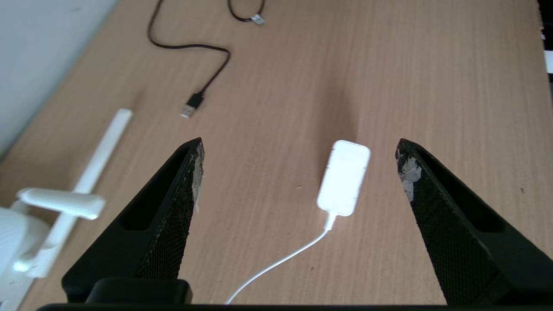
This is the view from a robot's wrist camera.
Tell me how far into the scene the adapter @ column 344, row 177 sits, measured from the camera. (in cm)
20.9 centimetres.
I'd like the distance from the camera to the spot at column 124, row 117. (in cm)
29.6 centimetres.
depth of the spot at column 121, row 46 relative to the spot at column 469, row 252, how much more
(in cm)
28.9 centimetres.
Order the spot at column 369, row 160 and the spot at column 64, row 102 by distance to the camera: which is closest?
The spot at column 369, row 160.
Depth to the spot at column 205, row 244, please. (in cm)
24.6 centimetres.
Depth of the spot at column 116, row 257 from the viewer (cm)?
6.4 centimetres.
how far between the spot at column 64, row 102 and the adapter @ column 344, row 177
(in cm)
33.0 centimetres.
